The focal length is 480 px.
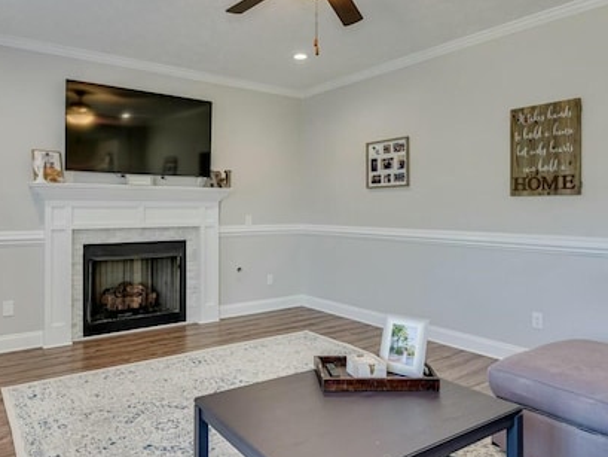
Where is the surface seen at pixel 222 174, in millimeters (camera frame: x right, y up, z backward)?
(-888, 582, -5061)

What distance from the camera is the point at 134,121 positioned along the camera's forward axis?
439 cm

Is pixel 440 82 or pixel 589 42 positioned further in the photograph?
pixel 440 82

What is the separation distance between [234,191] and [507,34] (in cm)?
302

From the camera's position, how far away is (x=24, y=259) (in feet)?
13.0

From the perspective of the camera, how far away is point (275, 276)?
18.5ft

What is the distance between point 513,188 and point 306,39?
205 centimetres

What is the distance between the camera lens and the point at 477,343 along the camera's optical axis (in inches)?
160

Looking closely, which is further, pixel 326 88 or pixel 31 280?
pixel 326 88

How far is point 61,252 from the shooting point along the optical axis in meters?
4.08

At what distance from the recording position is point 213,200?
4977 mm

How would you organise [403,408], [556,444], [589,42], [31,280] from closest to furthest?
1. [403,408]
2. [556,444]
3. [589,42]
4. [31,280]

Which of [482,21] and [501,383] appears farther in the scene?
[482,21]

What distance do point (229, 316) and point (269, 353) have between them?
1.36m

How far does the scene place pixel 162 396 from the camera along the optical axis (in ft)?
9.94

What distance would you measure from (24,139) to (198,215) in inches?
68.9

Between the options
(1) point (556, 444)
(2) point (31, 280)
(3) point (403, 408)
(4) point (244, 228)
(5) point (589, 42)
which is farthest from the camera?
(4) point (244, 228)

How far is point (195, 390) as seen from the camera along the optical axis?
3140mm

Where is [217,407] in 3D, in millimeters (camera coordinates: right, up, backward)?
(-316, -644, -1757)

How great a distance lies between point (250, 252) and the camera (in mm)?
5401

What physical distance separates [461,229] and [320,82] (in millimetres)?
2338

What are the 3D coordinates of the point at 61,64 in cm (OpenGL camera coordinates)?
(-218, 147, -406)

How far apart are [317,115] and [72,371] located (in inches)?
145
